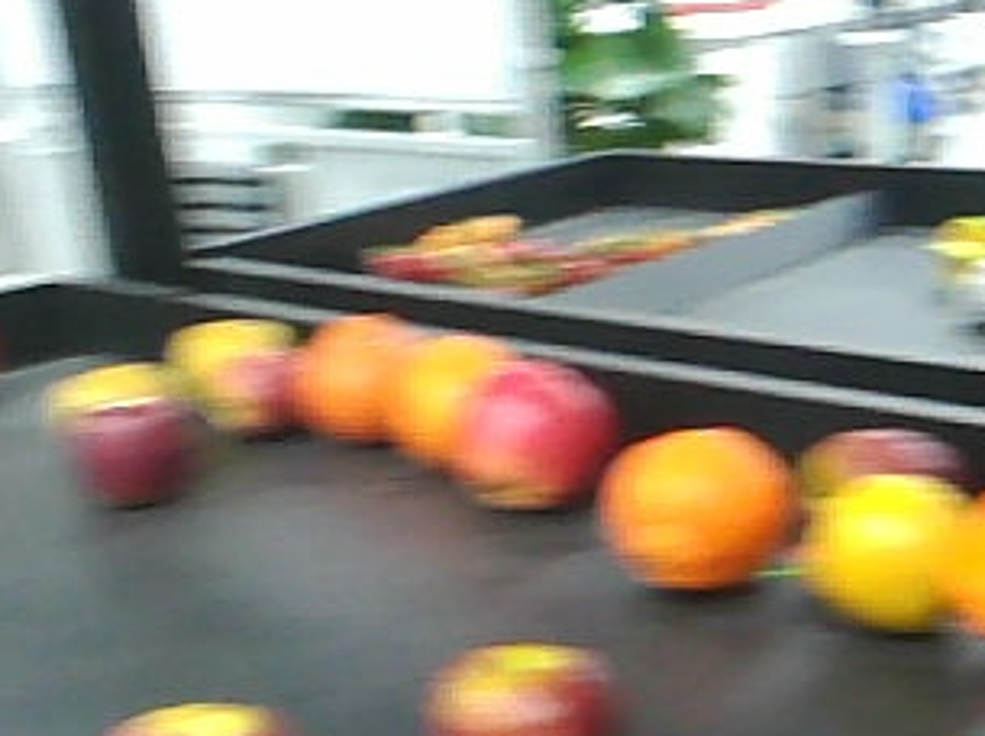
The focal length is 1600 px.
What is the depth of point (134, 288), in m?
1.452
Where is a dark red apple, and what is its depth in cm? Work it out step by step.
Location: (540, 418)
Opposite edges: (463, 422), (612, 452)
Size in the image = sqrt((612 - 463)^2 + (452 - 422)^2) = 152 px
Real size ≈ 9.7 cm
Distance from the camera = focal length * real size / size in the image = 1600 * 9.7 / 152 = 102.1 cm
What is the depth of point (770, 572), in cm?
91.5
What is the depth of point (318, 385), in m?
1.165
